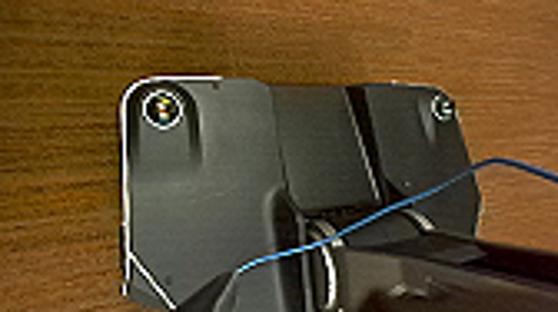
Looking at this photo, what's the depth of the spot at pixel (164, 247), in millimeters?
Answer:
400 millimeters
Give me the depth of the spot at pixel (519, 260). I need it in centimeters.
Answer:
29.1 centimeters
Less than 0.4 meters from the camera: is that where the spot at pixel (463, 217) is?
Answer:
no
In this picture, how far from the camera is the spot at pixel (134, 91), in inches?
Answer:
16.8 inches
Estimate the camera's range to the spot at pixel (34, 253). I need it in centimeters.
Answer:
59.0 centimeters
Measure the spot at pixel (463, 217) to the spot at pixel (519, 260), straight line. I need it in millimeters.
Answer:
328 millimeters
